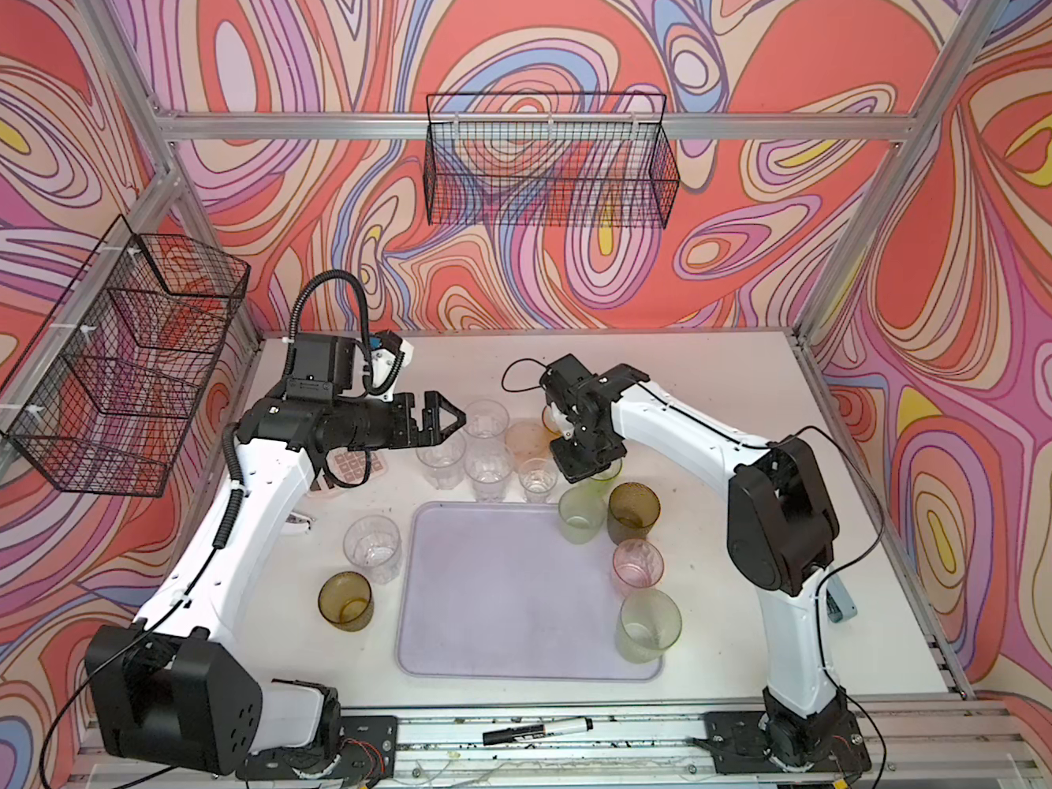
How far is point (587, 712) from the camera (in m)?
0.783
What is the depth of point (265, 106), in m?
0.903
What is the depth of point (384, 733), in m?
0.757
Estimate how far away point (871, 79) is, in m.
0.894
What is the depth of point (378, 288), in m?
1.177
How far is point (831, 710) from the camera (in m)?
0.649
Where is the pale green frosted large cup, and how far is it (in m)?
(649, 622), 0.837 m
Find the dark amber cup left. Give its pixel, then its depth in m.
(346, 600), 0.857 m
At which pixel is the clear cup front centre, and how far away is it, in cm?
(488, 464), 100.5 cm
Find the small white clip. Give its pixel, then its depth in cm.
(299, 525), 93.6 cm
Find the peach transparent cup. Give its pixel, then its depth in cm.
(524, 439), 100.6 cm
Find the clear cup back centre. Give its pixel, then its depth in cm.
(486, 420), 104.8 cm
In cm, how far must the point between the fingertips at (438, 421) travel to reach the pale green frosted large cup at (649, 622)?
42.2
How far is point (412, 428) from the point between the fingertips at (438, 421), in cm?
10.1
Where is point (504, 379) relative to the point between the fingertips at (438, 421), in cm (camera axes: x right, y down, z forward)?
8.9, -5.9, 3.4
